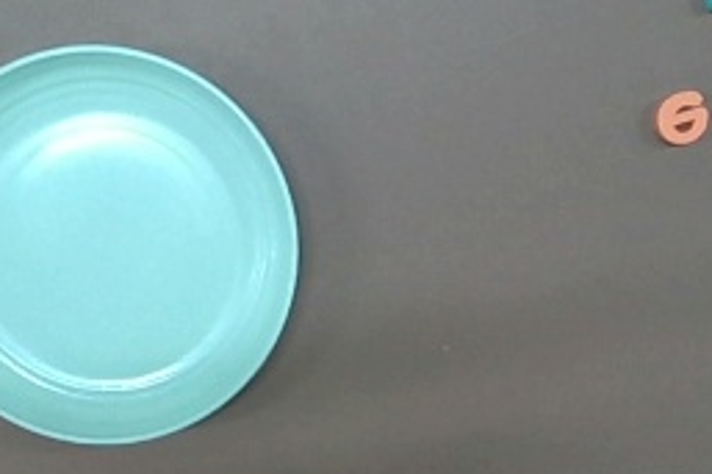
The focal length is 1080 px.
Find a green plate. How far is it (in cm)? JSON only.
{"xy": [98, 223], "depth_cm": 54.5}
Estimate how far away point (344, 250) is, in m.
0.553
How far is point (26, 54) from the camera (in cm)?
53.5
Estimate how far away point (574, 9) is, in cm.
52.9
